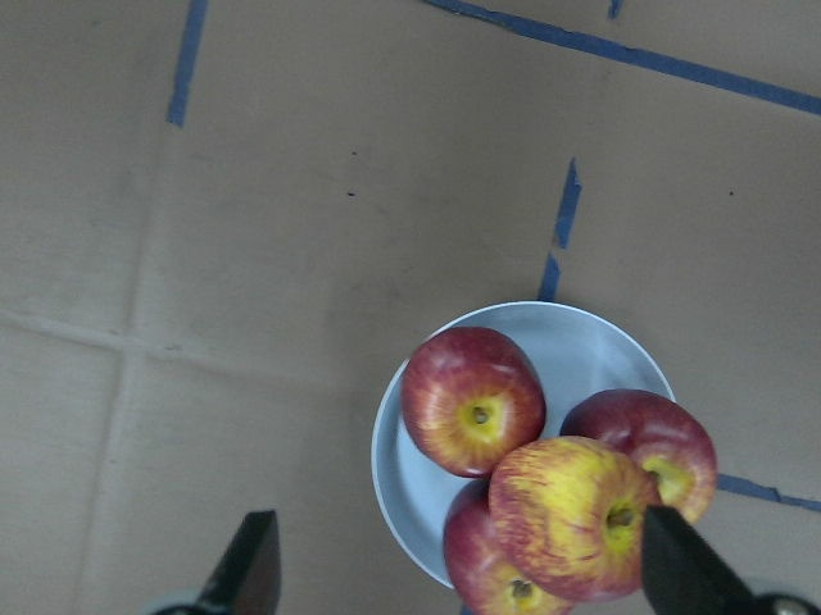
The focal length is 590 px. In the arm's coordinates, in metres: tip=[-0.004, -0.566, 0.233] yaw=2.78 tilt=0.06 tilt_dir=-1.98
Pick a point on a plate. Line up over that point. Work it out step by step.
Plate: at (580, 352)
Going straight down, the gripper lands at: (438, 420)
Error right in the picture ≈ 0.087 m
Error up in the picture ≈ 0.024 m
Picture right, in the arm's axes = (cos(yaw), sin(yaw)) = (cos(2.78), sin(2.78)) = (-0.935, 0.354)
Picture up, in the arm's axes = (-sin(yaw), cos(yaw)) = (-0.354, -0.935)
Move = error right * picture right + error up * picture up = 0.087 * (-0.935, 0.354) + 0.024 * (-0.354, -0.935) = (-0.090, 0.008) m
Target = tip + move = (-0.004, -0.566) + (-0.090, 0.008) = (-0.094, -0.558) m
Distance to move = sqrt((-0.090)^2 + 0.008^2) = 0.090 m
Lined up already (within 0.02 m)? 0.090 >= 0.02, so no
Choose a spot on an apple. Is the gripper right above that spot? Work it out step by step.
Apple: at (475, 404)
Going straight down, the gripper lands at: (438, 420)
Error right in the picture ≈ 0.018 m
Error up in the picture ≈ 0.008 m
Picture right, in the arm's axes = (cos(yaw), sin(yaw)) = (cos(2.78), sin(2.78)) = (-0.935, 0.354)
Picture up, in the arm's axes = (-sin(yaw), cos(yaw)) = (-0.354, -0.935)
Move = error right * picture right + error up * picture up = 0.018 * (-0.935, 0.354) + 0.008 * (-0.354, -0.935) = (-0.020, -0.001) m
Target = tip + move = (-0.004, -0.566) + (-0.020, -0.001) = (-0.024, -0.567) m
Distance to move = sqrt((-0.020)^2 + (-0.001)^2) = 0.02002 m
Lined up (within 0.02 m)? 0.02002 >= 0.02, so no
